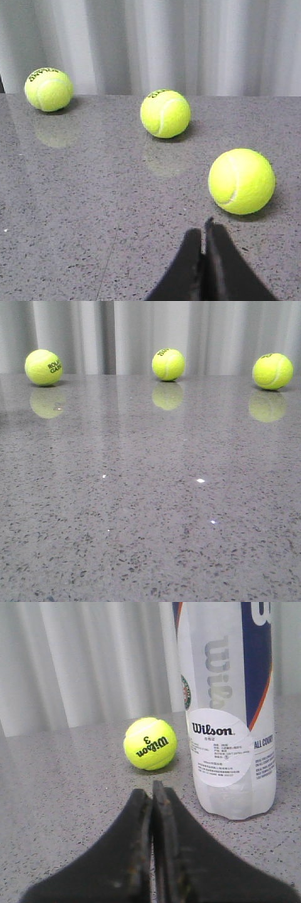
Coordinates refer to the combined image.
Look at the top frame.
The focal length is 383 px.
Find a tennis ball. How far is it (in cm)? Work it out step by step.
Location: (241, 179)
Edges: (231, 150), (252, 213)
Size in the image = √((252 − 231)² + (213 − 150)²) = 66 px
Actual size ≈ 6.6 cm
Distance = focal length × actual size ÷ size in the image = 383 × 6.6 ÷ 66 = 38.3 cm
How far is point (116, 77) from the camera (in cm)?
69.1
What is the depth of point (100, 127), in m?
0.577
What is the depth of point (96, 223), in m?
0.385
